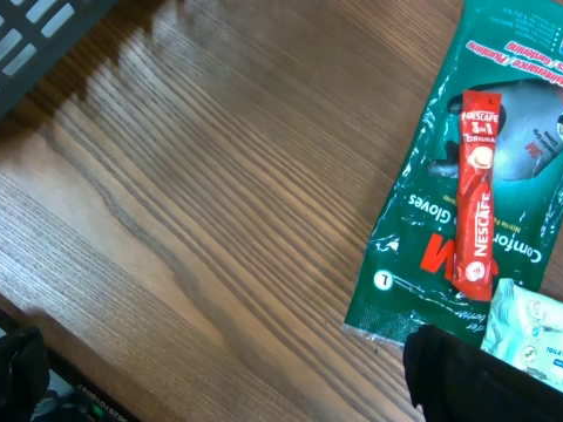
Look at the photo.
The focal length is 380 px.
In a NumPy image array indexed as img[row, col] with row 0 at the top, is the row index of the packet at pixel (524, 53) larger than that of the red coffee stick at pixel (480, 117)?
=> No
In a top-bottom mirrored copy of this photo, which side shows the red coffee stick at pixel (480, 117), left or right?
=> Right
